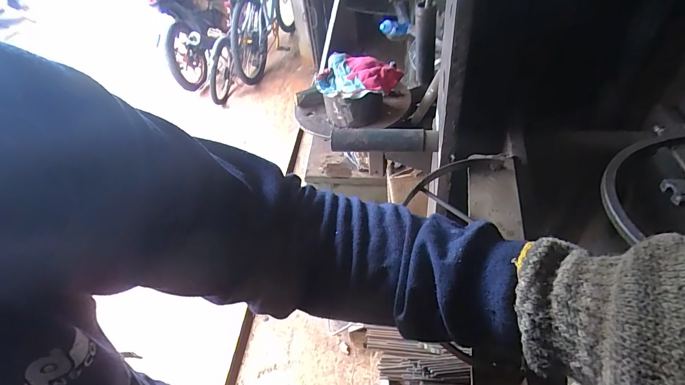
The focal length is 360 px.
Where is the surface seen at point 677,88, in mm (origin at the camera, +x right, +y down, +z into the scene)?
(435, -135, 465)

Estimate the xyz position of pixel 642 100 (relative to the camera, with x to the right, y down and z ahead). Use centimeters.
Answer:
(41.7, -12.8, 49.8)

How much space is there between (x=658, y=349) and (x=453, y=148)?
1.192 feet

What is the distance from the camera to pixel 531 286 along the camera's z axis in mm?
176

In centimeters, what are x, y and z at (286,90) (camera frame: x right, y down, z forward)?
(-40.3, -73.0, 256.4)

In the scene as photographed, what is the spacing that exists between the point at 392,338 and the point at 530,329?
687 millimetres

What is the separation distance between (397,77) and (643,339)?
56.7 cm

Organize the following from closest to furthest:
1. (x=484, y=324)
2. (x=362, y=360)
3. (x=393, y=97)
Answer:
(x=484, y=324) < (x=393, y=97) < (x=362, y=360)

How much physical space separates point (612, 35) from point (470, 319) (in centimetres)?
46.5

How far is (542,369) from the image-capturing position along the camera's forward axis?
0.573ft

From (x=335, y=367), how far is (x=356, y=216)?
1.084 meters

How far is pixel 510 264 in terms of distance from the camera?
0.635ft

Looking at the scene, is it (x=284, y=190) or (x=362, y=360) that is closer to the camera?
(x=284, y=190)

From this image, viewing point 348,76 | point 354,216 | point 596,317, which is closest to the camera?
point 596,317

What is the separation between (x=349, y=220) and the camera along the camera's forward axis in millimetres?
258

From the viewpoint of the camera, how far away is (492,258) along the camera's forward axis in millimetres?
199

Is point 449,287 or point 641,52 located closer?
point 449,287

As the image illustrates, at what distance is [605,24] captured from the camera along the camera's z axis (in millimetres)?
443

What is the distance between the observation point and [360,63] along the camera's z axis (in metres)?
0.665

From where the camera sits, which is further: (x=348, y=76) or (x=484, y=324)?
(x=348, y=76)

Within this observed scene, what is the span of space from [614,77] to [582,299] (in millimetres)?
476

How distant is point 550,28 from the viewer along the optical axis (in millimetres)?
438

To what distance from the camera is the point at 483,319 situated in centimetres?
18.8
